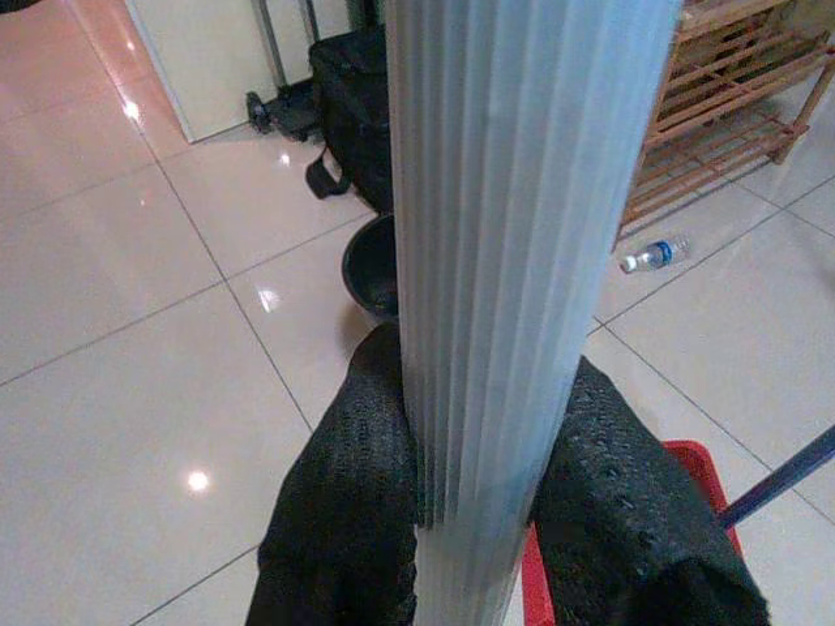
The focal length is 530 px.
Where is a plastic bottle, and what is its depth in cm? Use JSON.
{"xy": [671, 251], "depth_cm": 103.1}
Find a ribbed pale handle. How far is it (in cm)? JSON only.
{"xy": [488, 329], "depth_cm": 5.6}
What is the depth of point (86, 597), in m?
0.76
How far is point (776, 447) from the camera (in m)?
0.82
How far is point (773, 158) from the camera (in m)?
1.21
